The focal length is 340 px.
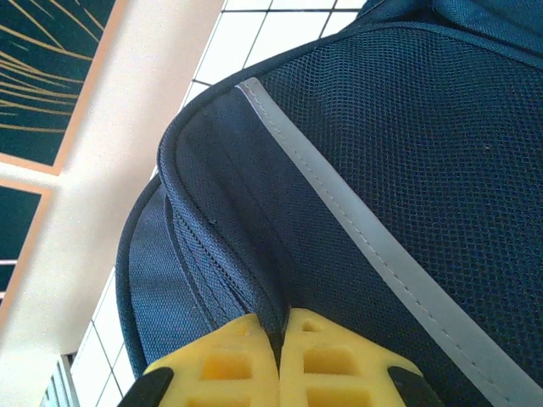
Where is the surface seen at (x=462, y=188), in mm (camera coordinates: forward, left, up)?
(126, -73, 7)

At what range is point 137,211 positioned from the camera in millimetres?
143

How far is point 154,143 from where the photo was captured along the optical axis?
505 millimetres

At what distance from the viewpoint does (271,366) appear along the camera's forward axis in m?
0.063

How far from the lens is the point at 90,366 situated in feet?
1.634

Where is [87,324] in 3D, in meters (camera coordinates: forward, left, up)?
(0.558, 0.308, -0.197)

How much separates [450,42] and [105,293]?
1.752 ft

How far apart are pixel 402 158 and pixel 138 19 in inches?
17.92

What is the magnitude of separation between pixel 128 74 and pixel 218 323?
1.493 feet

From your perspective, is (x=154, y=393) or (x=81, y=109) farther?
(x=81, y=109)

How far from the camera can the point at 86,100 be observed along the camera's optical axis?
0.446 meters

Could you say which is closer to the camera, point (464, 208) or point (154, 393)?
point (154, 393)

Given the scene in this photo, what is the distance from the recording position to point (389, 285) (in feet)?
0.347

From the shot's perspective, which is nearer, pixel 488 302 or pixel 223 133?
pixel 488 302

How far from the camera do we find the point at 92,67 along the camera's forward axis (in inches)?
17.17

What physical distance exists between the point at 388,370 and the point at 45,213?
20.76 inches

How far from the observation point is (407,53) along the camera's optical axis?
161 mm
